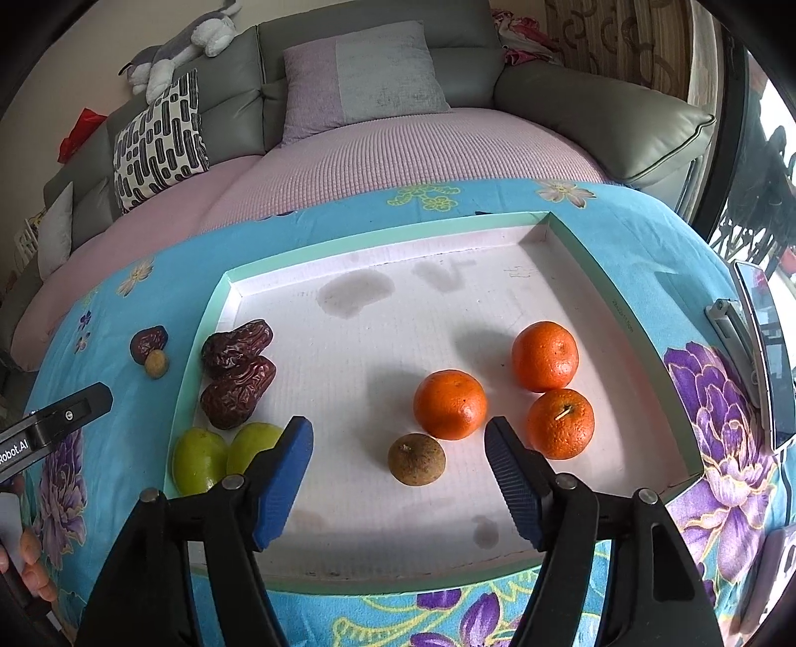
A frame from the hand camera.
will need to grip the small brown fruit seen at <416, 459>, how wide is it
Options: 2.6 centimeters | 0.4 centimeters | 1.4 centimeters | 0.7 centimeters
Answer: 2.6 centimeters
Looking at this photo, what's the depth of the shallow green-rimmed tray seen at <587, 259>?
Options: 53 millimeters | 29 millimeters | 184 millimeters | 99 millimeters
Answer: 184 millimeters
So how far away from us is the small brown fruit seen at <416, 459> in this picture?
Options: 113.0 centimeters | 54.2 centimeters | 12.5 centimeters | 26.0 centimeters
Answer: 12.5 centimeters
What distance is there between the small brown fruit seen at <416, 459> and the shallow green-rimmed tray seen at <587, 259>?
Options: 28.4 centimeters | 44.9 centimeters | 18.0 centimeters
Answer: 18.0 centimeters
